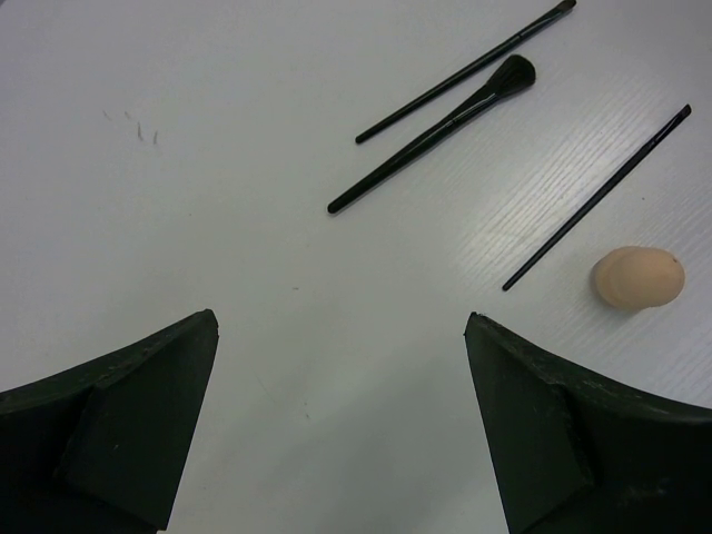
For someone facing the lens head-on, which arm, right or left, could reach the peach egg-shaped sponge without crossing their body?
A) right
B) left
Answer:
B
Suppose a robot drags the peach egg-shaped sponge a little to the left. Relative to the image, is that away from the centre or toward the centre?
A) toward the centre
B) away from the centre
Answer:
A
